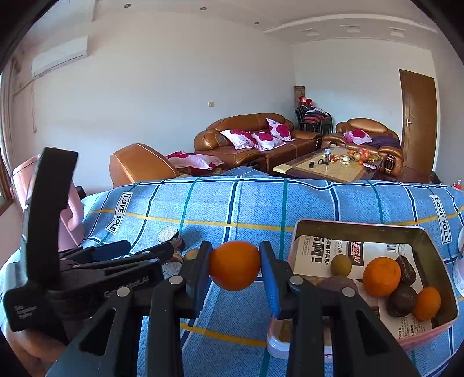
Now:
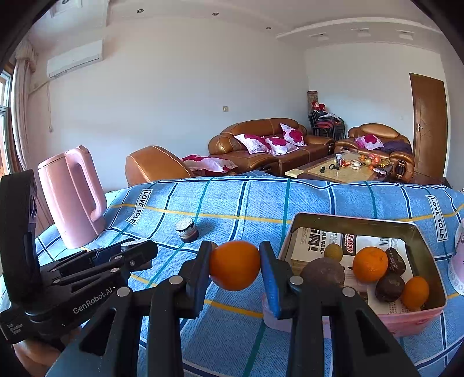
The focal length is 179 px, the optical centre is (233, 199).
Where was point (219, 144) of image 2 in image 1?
[205, 140]
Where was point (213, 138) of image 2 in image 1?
[198, 134]
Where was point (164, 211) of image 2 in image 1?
[146, 217]
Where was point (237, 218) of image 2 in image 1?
[228, 225]
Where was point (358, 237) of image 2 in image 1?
[365, 244]
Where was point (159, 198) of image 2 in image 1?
[140, 203]
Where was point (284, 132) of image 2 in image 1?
[271, 127]
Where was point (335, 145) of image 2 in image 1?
[322, 140]
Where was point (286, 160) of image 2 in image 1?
[273, 156]
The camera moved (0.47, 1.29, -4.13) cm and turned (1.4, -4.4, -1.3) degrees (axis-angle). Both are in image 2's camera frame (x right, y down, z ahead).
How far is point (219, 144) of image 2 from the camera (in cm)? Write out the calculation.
Same point in image 1: (205, 140)
Lens distortion: small
Corrected for the turn = (205, 140) rotated by (-1.4, 4.4, 1.3) degrees = (220, 145)
Disparity in x = 220 - 219 = 1 px, too small to triangulate
Depth ≈ 236.2 cm
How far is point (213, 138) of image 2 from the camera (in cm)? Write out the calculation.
Same point in image 1: (198, 134)
Lens distortion: small
Corrected for the turn = (198, 134) rotated by (-1.4, 4.4, 1.3) degrees = (214, 139)
Disparity in x = 214 - 213 = 1 px, too small to triangulate
Depth ≈ 250.6 cm
